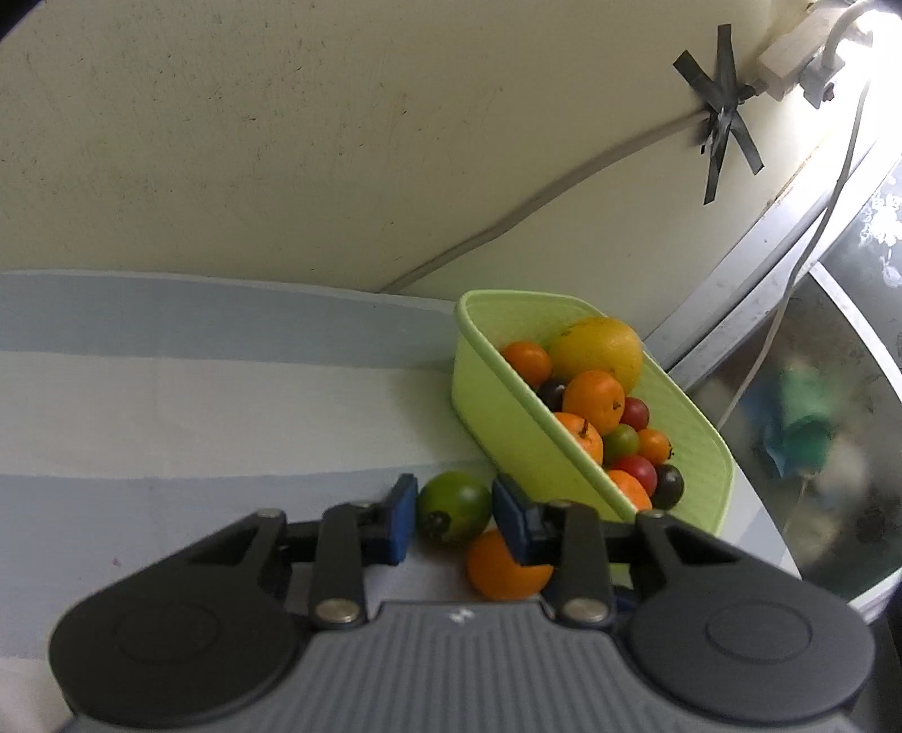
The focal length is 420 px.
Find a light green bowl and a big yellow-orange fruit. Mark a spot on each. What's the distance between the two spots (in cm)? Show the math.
Light green bowl: at (514, 428), depth ~ 17.6 cm
Big yellow-orange fruit: at (599, 342), depth ~ 24.5 cm
Gap in the image plane ~ 7.6 cm
Depth gap = 24.5 - 17.6 = 6.9 cm
Total distance = sqrt(gap in the image plane**2 + depth gap**2) = sqrt(7.6**2 + 6.9**2) = 10.3 cm
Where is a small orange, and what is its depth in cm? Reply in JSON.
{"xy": [493, 571], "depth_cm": 13.5}
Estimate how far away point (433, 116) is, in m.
0.181
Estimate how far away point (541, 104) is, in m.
0.197
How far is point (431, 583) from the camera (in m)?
0.141
